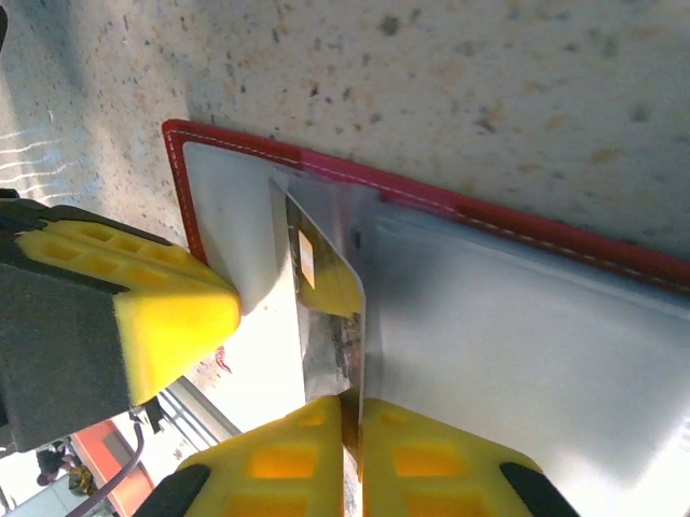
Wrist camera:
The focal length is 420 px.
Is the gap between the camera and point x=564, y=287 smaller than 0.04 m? no
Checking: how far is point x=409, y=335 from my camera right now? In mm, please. 92 mm
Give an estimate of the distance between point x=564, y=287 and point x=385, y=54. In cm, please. 5.0 cm
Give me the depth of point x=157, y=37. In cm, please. 12.3 cm
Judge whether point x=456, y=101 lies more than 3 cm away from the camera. yes
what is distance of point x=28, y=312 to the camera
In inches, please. 4.1 in
